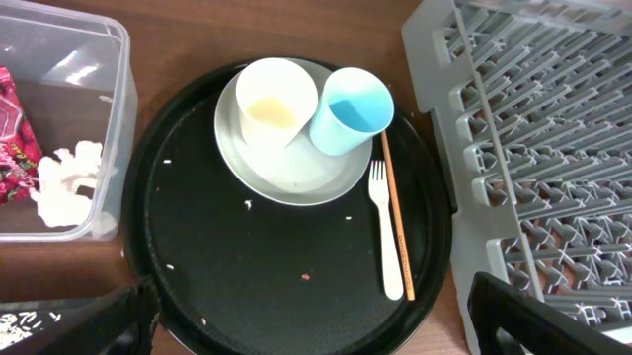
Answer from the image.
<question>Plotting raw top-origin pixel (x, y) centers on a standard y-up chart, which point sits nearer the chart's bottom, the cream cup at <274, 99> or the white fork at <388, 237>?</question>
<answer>the cream cup</answer>
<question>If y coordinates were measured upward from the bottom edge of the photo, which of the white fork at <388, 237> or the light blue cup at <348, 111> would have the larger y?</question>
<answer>the light blue cup</answer>
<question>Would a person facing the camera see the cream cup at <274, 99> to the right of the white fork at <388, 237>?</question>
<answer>yes</answer>
